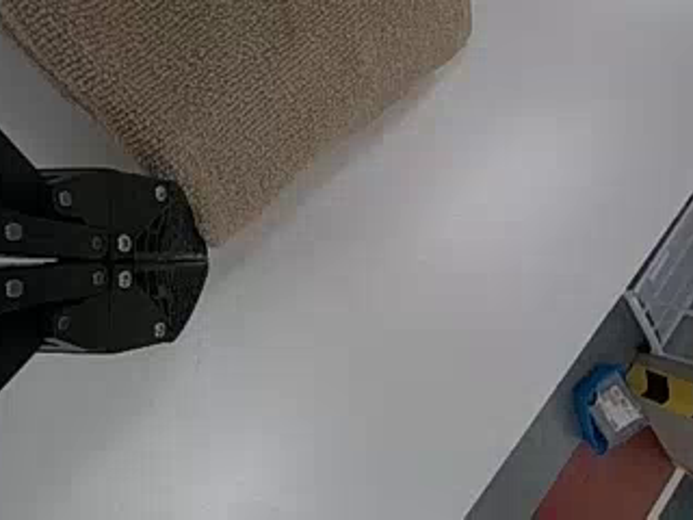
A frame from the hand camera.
- the towel at (x=256, y=98) ↔ the spot at pixel (x=629, y=213) distance (cm): 33.9
- the spot at pixel (x=678, y=440) ↔ the spot at pixel (x=154, y=92) distance (cm): 252.6
- the spot at pixel (x=371, y=133) ↔ the spot at pixel (x=195, y=230) distance (cm): 11.9
- the spot at pixel (x=388, y=157) ↔ the spot at pixel (x=460, y=289) distance (cm): 10.4
